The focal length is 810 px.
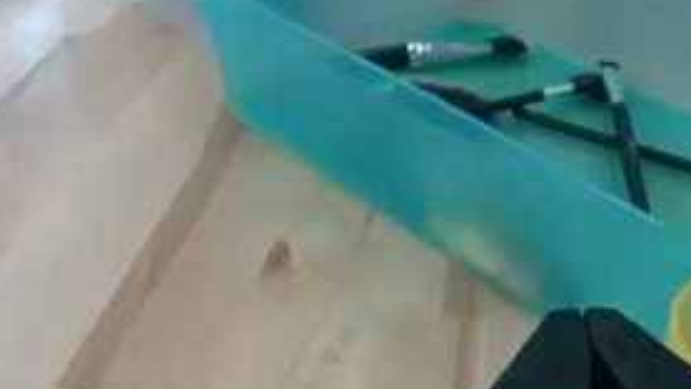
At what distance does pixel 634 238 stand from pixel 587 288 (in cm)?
3.4

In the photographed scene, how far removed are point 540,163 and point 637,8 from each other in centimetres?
19.3

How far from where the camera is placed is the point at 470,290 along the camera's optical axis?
0.942 ft

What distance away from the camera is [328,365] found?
0.263 m

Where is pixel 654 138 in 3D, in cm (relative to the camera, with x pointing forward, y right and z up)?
(36.5, 14.7, 2.7)

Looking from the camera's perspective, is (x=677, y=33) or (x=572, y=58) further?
(x=572, y=58)

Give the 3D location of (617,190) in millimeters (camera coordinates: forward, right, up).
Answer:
(332, 116, 2)

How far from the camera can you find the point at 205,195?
33.7cm

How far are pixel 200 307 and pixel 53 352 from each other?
45 millimetres

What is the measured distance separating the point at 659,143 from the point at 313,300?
0.184m

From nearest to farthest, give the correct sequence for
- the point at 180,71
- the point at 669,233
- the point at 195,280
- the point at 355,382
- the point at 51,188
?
1. the point at 669,233
2. the point at 355,382
3. the point at 195,280
4. the point at 51,188
5. the point at 180,71

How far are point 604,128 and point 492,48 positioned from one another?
0.084 m

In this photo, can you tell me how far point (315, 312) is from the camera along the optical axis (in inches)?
11.08

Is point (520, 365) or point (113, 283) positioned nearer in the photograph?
point (520, 365)

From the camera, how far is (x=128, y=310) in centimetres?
28.7

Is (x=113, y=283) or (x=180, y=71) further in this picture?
(x=180, y=71)

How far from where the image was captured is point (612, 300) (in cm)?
24.0

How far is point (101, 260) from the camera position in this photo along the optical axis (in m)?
0.307

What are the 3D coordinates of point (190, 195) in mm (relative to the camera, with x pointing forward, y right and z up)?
(338, -59, -1)

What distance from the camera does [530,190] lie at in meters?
0.243

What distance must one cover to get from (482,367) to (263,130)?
0.159 metres

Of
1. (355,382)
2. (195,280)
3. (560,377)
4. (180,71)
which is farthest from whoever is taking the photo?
(180,71)

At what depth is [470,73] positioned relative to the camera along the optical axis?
415 mm
